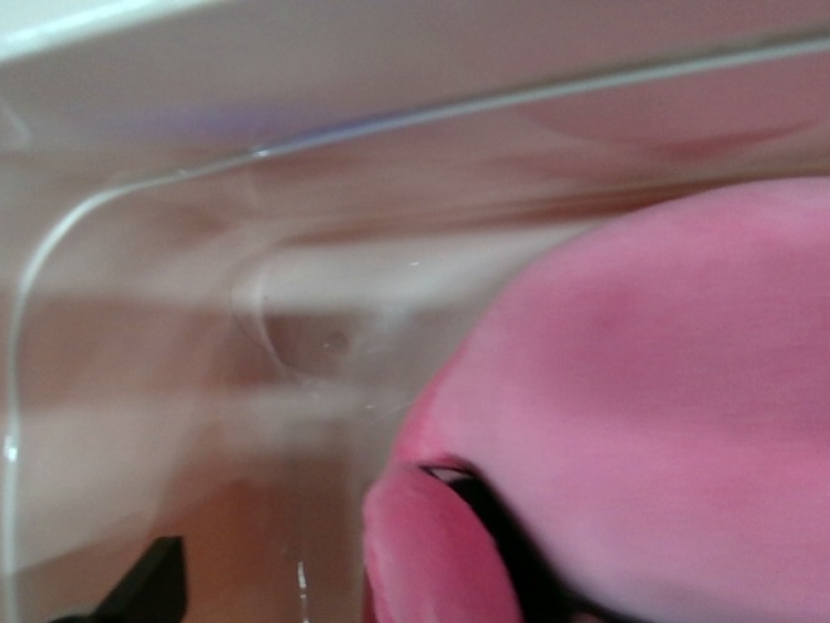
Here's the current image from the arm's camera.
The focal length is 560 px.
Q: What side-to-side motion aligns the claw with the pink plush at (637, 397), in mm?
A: My estimate is 62 millimeters right.
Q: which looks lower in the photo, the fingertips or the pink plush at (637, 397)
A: The fingertips are lower in the photo.
